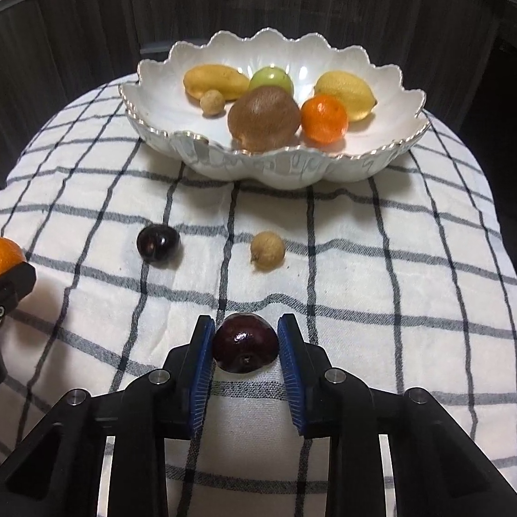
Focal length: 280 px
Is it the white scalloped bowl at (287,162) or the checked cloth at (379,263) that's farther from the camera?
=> The checked cloth
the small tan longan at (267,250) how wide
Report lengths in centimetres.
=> Approximately 2.2 centimetres
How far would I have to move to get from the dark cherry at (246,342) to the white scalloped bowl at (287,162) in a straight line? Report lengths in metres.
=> Approximately 0.100 metres
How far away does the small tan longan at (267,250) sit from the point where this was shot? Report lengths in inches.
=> Approximately 6.8 inches
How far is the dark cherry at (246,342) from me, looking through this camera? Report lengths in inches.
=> Approximately 4.2 inches
